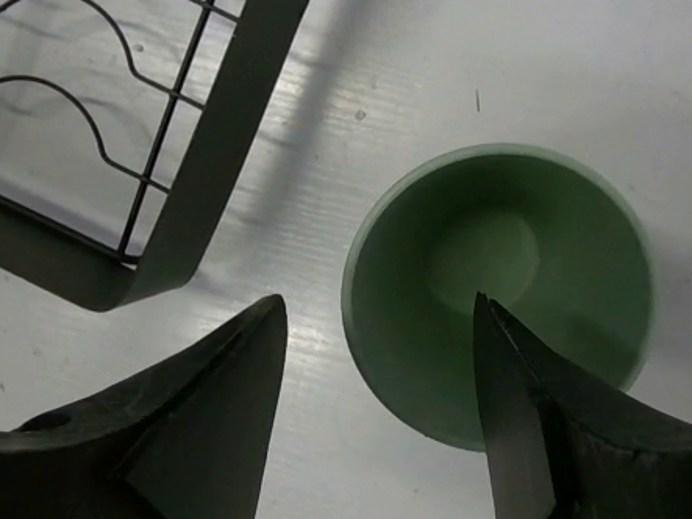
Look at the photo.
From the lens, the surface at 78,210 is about 11 inches away.
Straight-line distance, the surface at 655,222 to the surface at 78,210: 10 inches.
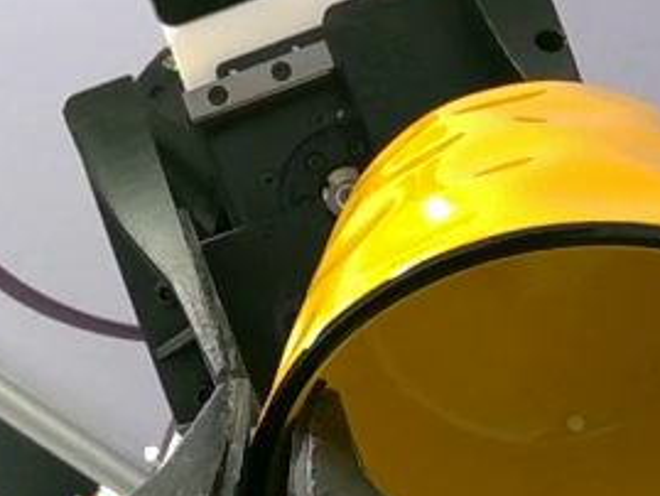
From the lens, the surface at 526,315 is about 7 inches away.
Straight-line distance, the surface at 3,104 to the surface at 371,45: 24 inches.
